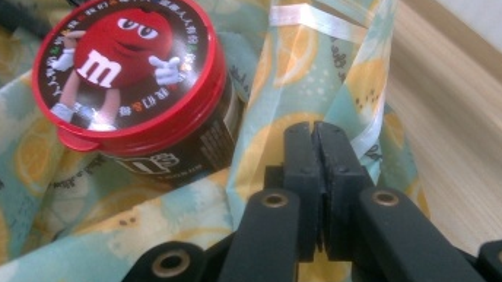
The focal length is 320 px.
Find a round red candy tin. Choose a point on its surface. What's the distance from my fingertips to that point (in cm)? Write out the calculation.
Where the fingertips would meet: pixel (307, 144), depth ≈ 11.2 cm
Round red candy tin: pixel (136, 97), depth ≈ 10.2 cm
Ahead = object depth − fingertip depth = 10.2 − 11.2 = -1.0 cm
Right of the fingertips ≈ -5.6 cm
Down from the fingertips ≈ -1.6 cm
Total distance = √(ahead² + right² + down²) = √((-1.0)² + (-5.6)² + (-1.6)²) = 5.9 cm
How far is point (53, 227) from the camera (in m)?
0.161
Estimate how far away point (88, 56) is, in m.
0.106
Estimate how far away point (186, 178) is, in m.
0.138
